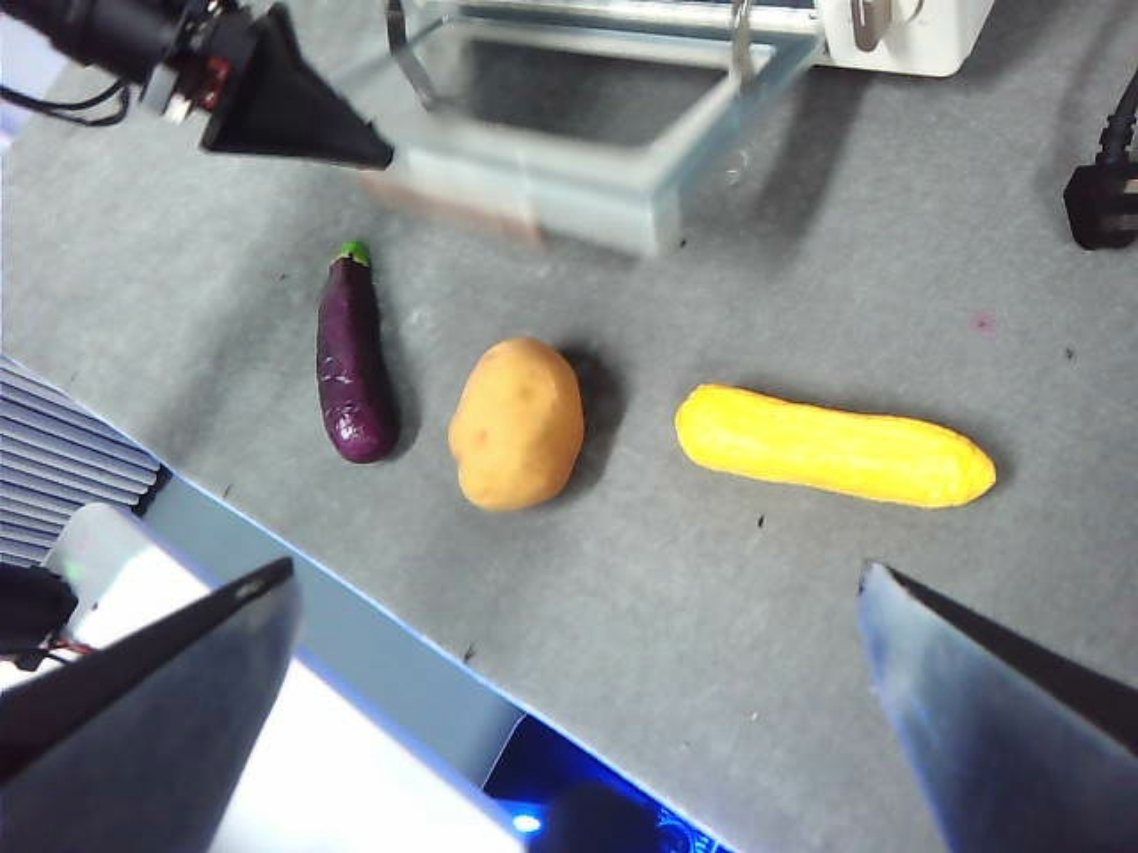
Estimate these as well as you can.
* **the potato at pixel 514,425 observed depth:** 14.9 inches
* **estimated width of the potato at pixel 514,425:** 2.6 inches
